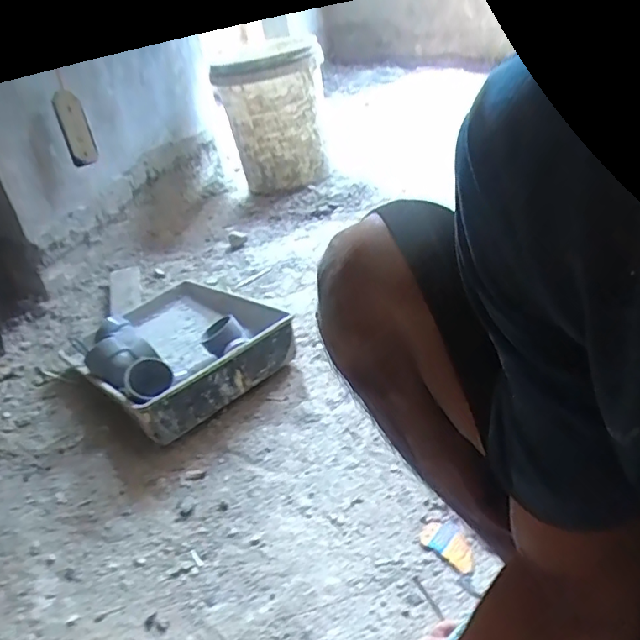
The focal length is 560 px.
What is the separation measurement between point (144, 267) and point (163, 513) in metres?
0.729

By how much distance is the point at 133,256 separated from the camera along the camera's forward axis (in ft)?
4.460

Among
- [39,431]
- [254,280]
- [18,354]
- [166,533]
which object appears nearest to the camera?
[166,533]

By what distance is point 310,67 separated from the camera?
1549 millimetres

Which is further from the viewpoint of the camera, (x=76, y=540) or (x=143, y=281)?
(x=143, y=281)

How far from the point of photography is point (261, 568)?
61.3 cm

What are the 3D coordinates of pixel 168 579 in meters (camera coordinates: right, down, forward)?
(-0.168, 0.287, 0.615)

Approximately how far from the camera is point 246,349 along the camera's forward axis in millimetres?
809

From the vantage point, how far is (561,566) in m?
0.288

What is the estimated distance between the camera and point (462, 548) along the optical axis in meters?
0.610

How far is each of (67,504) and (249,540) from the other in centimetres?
24.8

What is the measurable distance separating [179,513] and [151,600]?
0.108 m

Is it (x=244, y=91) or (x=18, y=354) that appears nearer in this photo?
(x=18, y=354)

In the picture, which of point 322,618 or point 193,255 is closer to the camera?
point 322,618

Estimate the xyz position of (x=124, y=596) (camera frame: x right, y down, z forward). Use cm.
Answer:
(-21.1, 30.0, 60.2)

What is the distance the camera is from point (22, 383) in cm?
95.0

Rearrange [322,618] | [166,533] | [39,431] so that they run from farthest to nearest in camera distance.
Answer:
[39,431] > [166,533] > [322,618]

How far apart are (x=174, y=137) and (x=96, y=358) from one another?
40.16 inches

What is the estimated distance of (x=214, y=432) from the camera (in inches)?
31.40

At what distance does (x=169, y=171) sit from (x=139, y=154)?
16.3cm

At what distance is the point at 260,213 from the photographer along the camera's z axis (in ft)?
4.963

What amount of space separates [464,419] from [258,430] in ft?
1.654

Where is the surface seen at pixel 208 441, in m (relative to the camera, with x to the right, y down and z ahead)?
(-0.157, 0.172, 0.787)
